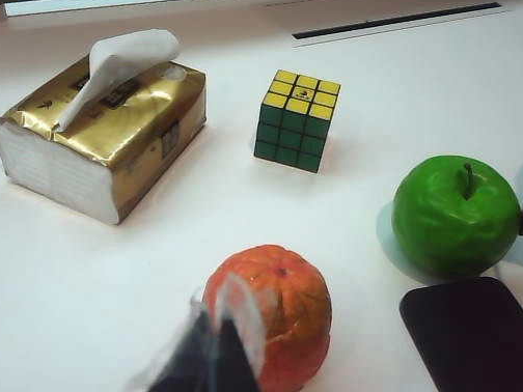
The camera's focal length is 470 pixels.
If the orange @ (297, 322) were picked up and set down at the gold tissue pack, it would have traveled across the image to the left.
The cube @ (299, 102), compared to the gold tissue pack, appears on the right side in the image.
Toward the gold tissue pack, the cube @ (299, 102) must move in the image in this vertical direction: down.
